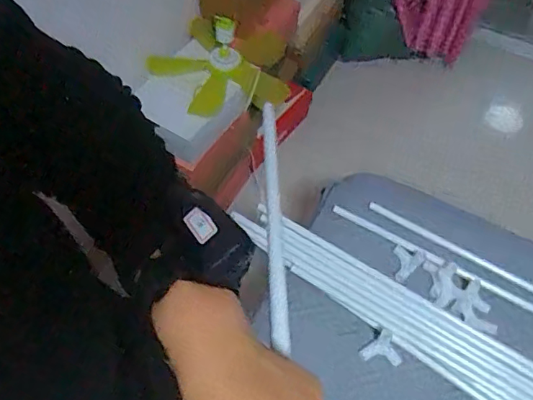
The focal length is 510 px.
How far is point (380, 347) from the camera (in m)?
0.859
